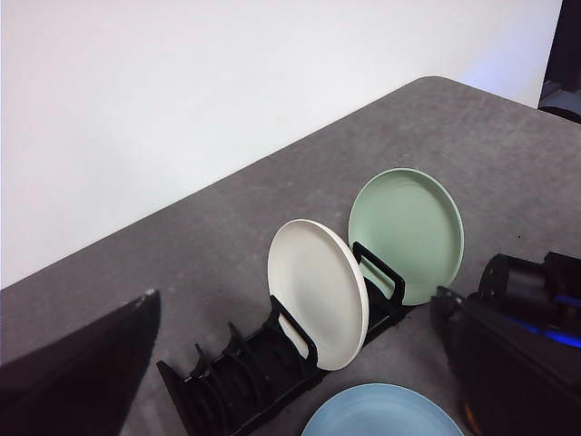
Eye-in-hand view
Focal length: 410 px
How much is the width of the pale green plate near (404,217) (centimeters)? About 18.8 centimeters.
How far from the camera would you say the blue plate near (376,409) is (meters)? About 0.526 meters.
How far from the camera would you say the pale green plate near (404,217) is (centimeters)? About 62.6 centimeters.
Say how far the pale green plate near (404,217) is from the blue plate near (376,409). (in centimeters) About 27.1 centimeters.
